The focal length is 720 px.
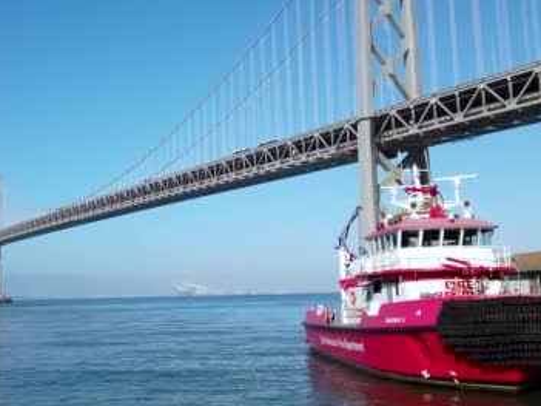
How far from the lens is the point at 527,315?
20671 millimetres

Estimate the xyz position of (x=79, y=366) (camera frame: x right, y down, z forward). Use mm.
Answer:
(-8267, 7078, 30625)

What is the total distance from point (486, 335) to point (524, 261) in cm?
1836

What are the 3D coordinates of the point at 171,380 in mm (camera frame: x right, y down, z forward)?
(-3634, 6517, 26312)

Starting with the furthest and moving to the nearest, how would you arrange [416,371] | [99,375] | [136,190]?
[136,190] > [99,375] > [416,371]

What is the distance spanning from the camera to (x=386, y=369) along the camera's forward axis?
24.6 m

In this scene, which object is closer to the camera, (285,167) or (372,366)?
(372,366)

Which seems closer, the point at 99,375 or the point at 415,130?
the point at 99,375

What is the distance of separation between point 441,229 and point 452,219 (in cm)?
54

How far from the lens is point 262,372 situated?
29102mm

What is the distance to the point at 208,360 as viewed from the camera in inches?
1315

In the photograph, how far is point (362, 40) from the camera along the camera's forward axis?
1661 inches

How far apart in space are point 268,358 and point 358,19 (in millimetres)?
20726

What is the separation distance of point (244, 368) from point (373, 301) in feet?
22.9

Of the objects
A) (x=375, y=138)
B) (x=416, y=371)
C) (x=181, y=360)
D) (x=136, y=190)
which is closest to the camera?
(x=416, y=371)

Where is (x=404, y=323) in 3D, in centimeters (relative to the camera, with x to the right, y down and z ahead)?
(403, 364, 2227)

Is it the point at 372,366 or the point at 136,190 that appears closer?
the point at 372,366

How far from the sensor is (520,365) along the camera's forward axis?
68.1ft

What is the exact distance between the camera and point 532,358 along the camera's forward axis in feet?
68.0

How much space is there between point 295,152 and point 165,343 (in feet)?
50.7

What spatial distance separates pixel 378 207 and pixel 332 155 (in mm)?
6466

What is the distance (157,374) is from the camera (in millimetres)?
28051

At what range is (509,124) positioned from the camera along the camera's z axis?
120 feet
